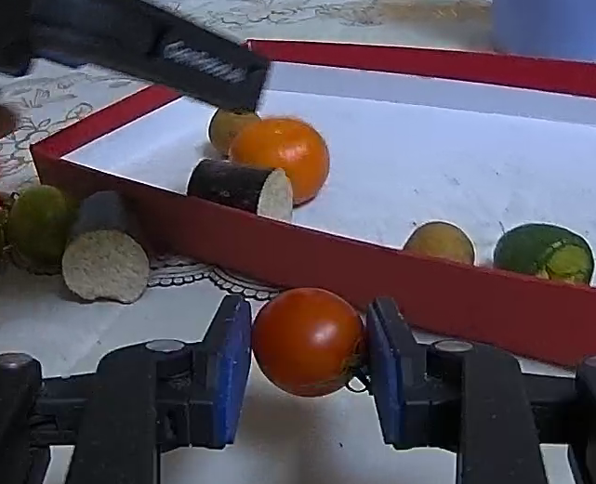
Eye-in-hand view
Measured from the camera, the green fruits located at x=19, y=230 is 28.8 cm away.
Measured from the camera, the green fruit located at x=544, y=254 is 21.2 cm away.
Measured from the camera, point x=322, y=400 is 21.1 cm away.
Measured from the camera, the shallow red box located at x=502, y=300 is 20.2 cm away.
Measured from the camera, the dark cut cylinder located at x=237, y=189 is 26.9 cm away.
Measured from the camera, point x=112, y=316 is 26.3 cm away.
